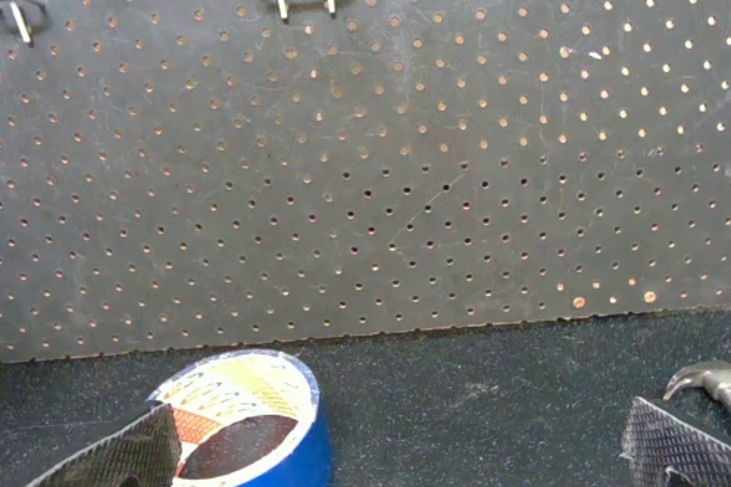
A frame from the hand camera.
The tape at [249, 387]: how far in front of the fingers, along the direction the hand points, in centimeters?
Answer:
13.2
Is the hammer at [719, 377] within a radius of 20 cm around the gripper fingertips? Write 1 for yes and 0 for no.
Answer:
0
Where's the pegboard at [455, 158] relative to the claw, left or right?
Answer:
right
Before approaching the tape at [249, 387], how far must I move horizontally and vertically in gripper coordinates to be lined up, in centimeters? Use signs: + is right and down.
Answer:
[-9.0, 12.1]
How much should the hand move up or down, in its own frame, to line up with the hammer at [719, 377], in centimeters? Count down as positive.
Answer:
11.7
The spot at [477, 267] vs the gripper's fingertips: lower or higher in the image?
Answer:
higher
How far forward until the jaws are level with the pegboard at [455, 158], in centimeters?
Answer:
23.1
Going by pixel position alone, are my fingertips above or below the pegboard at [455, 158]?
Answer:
below
